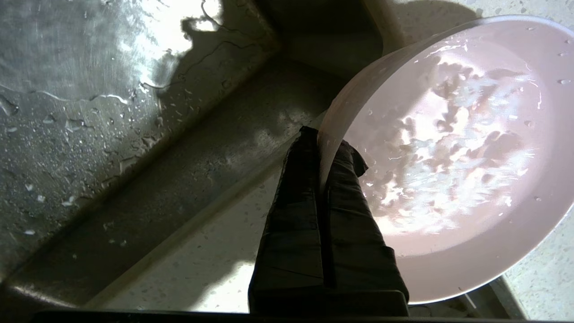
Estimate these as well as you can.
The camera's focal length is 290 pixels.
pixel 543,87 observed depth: 13.5 cm
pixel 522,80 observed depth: 13.4 cm
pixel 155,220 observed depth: 36.7 cm
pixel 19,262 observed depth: 36.4 cm
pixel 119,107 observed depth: 31.8 cm
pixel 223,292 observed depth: 17.7 cm
